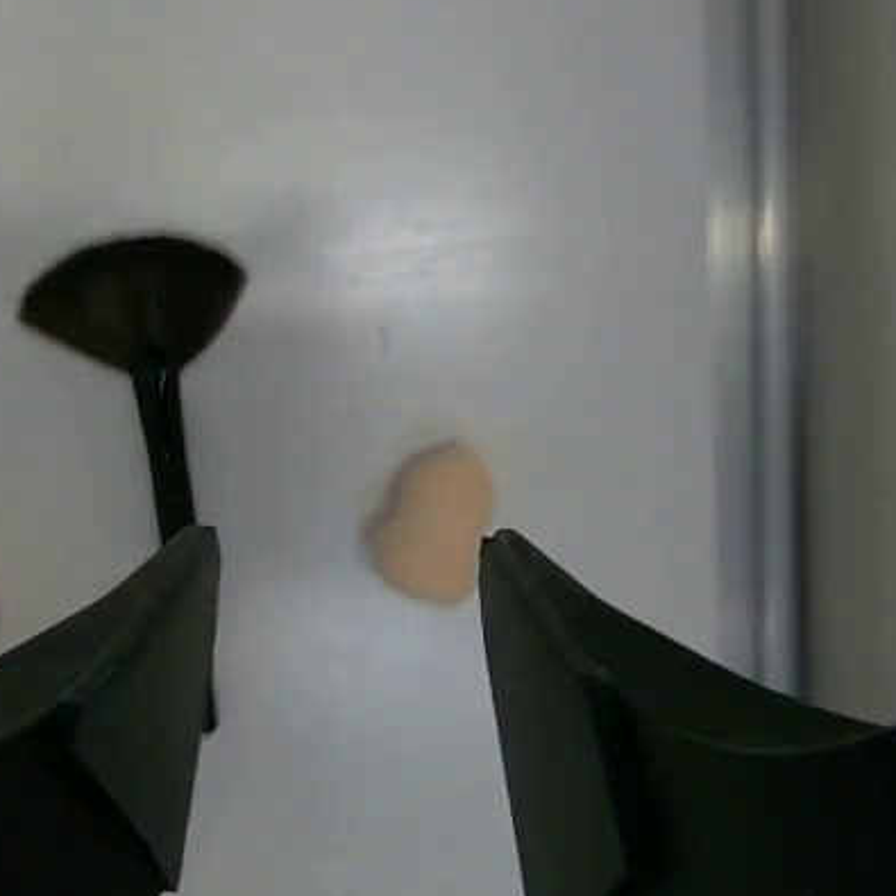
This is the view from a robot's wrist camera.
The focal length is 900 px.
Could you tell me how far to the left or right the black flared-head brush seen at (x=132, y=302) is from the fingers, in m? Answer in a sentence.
The side offset from the fingertips to the black flared-head brush seen at (x=132, y=302) works out to 0.074 m to the left.
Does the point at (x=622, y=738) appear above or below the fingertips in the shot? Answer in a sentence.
The point at (x=622, y=738) appears below the fingertips in the shot.
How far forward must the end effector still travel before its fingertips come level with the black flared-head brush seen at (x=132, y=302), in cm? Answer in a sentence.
In the gripper's forward direction, the gap from the tips to the black flared-head brush seen at (x=132, y=302) measures 14.7 cm.
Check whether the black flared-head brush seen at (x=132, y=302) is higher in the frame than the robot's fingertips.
Yes.
